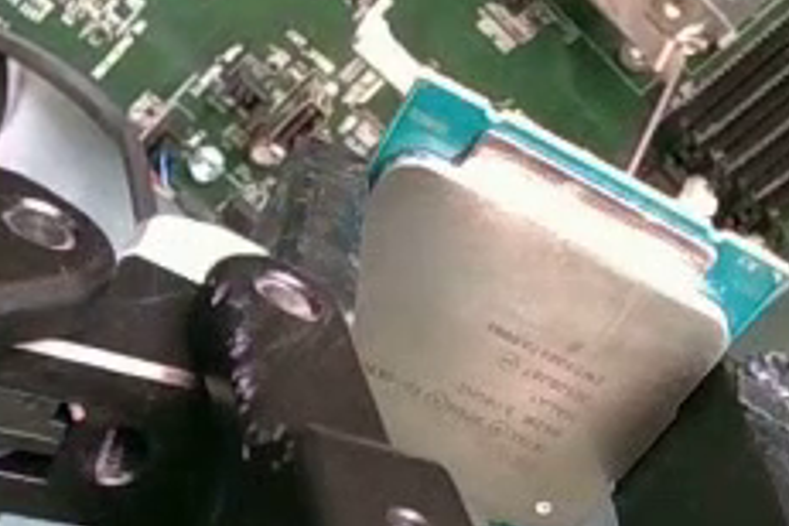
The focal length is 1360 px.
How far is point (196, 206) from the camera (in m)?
0.313
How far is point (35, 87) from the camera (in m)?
0.306
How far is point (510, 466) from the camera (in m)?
0.154
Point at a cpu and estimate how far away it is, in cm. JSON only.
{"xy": [537, 315], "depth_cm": 14.1}
